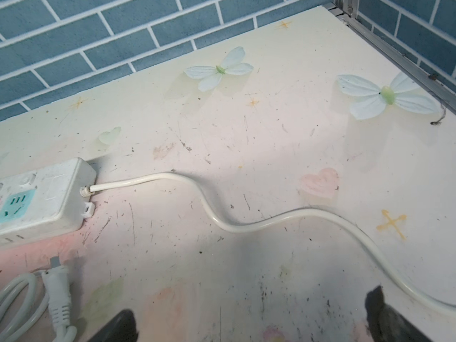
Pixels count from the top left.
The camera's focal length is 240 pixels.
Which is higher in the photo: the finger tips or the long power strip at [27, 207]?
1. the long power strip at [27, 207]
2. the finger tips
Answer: 1
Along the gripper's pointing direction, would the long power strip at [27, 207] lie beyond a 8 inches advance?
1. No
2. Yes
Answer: 1
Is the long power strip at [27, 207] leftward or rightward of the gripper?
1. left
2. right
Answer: 1
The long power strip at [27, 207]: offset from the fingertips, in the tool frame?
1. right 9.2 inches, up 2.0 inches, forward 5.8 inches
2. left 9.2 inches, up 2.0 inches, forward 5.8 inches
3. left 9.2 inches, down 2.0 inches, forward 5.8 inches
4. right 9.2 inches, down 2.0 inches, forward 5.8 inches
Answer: 3
